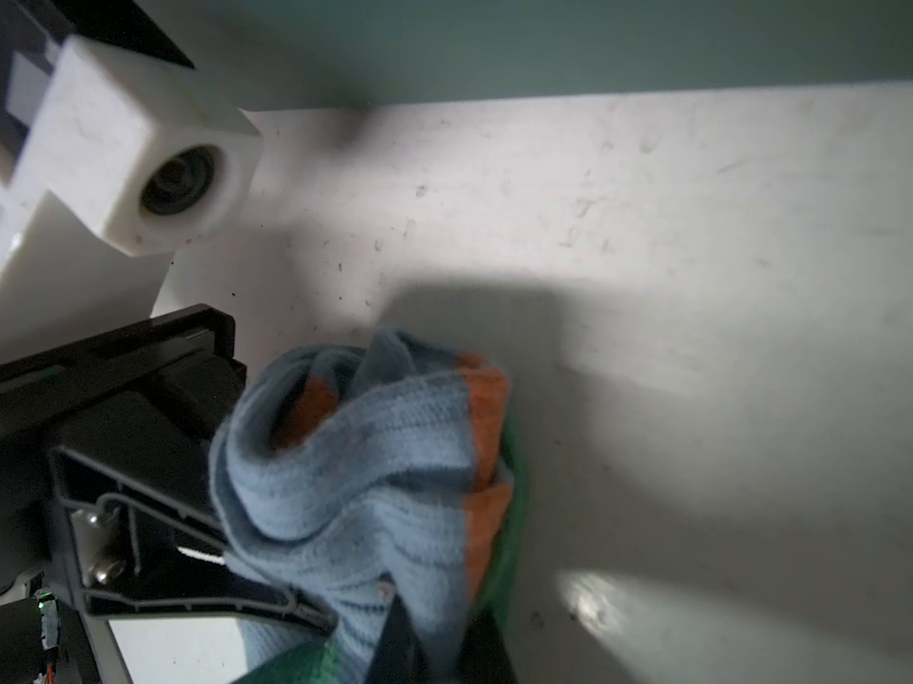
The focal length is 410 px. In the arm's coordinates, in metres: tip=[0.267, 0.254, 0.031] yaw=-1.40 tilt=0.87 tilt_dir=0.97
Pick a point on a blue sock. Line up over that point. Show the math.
Blue sock: at (362, 500)
Going straight down, the gripper lands at: (433, 599)
Error right in the picture ≈ 0.000 m
Error up in the picture ≈ 0.024 m
Picture right, in the arm's axes = (cos(yaw), sin(yaw)) = (cos(-1.40), sin(-1.40)) = (0.170, -0.985)
Picture up, in the arm's axes = (-sin(yaw), cos(yaw)) = (0.985, 0.170)
Move = error right * picture right + error up * picture up = 0.000 * (0.170, -0.985) + 0.024 * (0.985, 0.170) = (0.024, 0.004) m
Target = tip + move = (0.267, 0.254) + (0.024, 0.004) = (0.291, 0.258) m
Distance to move = sqrt(0.024^2 + 0.004^2) = 0.024 m
Already lined up (within 0.02 m)? 0.024 >= 0.02, so no
